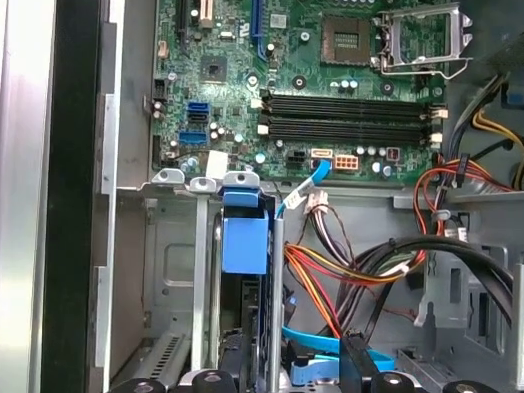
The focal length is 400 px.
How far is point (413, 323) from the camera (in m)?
0.346
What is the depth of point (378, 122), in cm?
33.2
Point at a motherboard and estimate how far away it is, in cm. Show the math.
Location: (269, 81)
Edges: (155, 67), (432, 73)
Size in pixels = sqrt((432 - 155)^2 + (73 - 67)^2) = 277 px
Real size ≈ 22.8 cm
Depth = focal length * real size / size in pixels = 400 * 22.8 / 277 = 32.9 cm
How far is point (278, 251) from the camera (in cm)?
19.9
